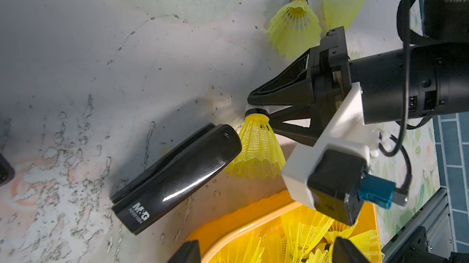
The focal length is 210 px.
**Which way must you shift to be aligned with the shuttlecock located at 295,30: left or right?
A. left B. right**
B.

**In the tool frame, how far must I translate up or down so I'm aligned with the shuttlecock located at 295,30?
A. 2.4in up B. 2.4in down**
A.

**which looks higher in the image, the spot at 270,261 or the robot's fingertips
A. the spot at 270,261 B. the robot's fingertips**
B.

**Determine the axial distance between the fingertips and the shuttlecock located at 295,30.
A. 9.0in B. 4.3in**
A.

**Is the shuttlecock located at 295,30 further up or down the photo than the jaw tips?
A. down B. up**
B.

